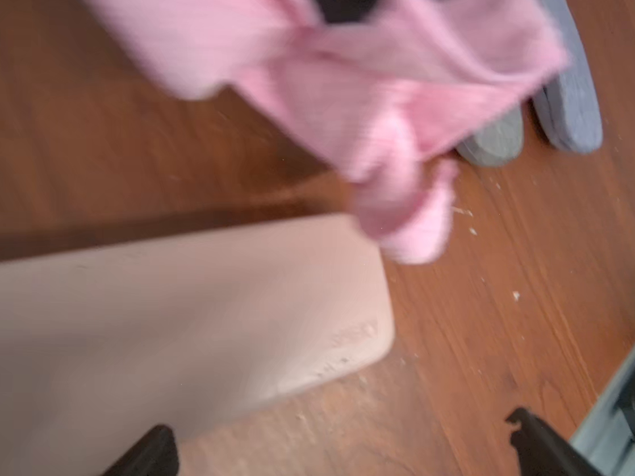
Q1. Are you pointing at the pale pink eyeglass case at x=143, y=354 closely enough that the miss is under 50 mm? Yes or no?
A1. no

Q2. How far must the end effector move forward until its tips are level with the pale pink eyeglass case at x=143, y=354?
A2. Close to 3.9 cm.

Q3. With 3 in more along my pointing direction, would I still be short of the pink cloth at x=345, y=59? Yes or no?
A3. no

